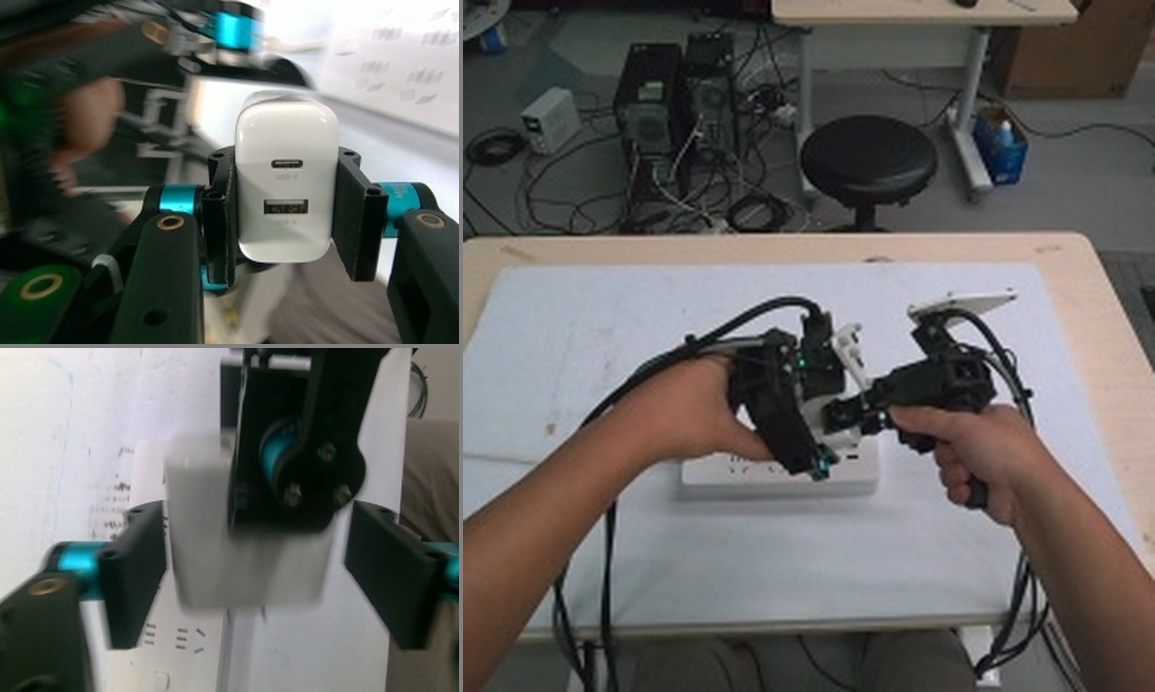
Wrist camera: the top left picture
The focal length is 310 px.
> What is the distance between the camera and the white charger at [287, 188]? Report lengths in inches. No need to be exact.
Around 4 inches.
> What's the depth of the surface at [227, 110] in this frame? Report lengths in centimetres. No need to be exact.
Roughly 48 centimetres from the viewpoint.
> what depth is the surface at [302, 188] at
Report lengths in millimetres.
I'd estimate 106 millimetres.
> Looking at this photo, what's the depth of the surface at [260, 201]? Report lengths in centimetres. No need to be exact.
11 centimetres, roughly.
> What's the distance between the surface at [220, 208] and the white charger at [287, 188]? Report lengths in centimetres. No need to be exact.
The distance is about 3 centimetres.
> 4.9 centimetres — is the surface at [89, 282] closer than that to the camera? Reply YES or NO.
NO
